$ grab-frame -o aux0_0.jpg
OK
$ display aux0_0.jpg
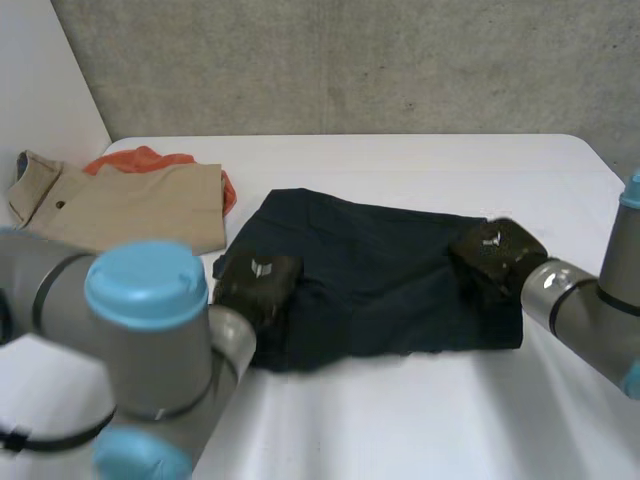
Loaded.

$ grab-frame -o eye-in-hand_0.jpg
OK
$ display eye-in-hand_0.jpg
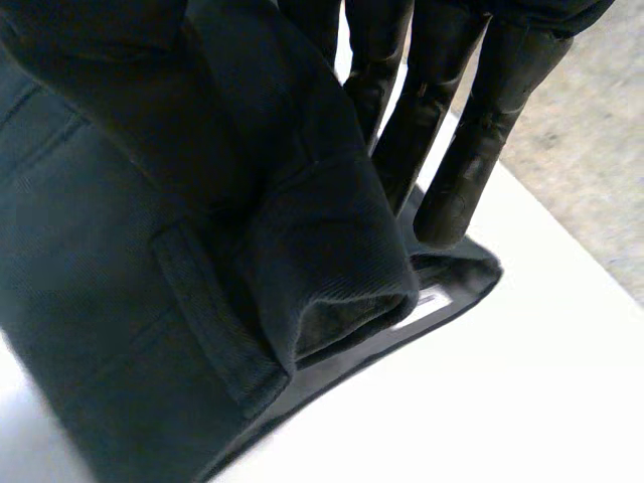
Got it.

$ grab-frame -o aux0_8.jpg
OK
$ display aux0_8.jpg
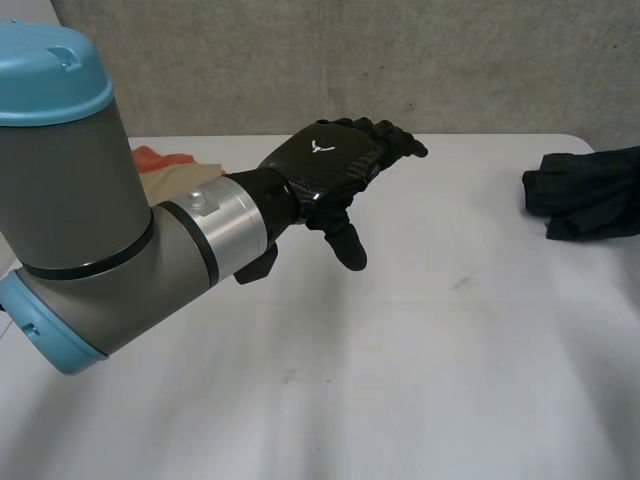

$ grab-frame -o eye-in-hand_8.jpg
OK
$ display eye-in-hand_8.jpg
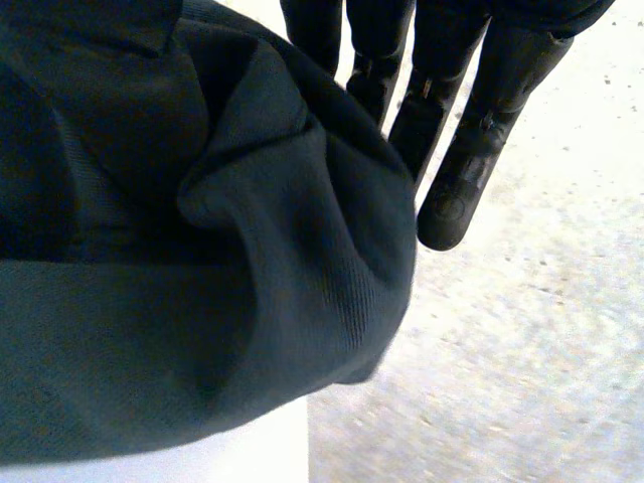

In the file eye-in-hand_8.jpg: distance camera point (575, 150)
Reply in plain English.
The distance between the lens and point (575, 150) is 47.9 cm.
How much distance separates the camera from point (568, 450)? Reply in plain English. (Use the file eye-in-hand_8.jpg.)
The estimated depth of point (568, 450) from the camera is 60.7 cm.
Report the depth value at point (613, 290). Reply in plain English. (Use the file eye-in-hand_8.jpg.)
Point (613, 290) lies at roughly 53.2 cm from the camera.
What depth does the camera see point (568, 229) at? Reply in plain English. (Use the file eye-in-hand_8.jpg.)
Point (568, 229) sits 50.6 cm from the camera.
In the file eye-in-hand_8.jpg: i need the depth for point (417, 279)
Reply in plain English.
Point (417, 279) sits 51.9 cm from the camera.
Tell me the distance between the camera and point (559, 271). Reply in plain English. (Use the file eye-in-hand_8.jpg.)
From the look of it, point (559, 271) is 52.3 cm from the camera.
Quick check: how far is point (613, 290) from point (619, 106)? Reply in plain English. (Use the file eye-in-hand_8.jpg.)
Between point (613, 290) and point (619, 106), the distance is 23.9 cm.
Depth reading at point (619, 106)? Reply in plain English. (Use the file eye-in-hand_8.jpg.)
From where the picture was taken, point (619, 106) is about 46.6 cm away.
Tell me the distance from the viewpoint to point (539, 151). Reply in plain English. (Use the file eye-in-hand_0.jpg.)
From where the picture was taken, point (539, 151) is about 58.7 cm away.
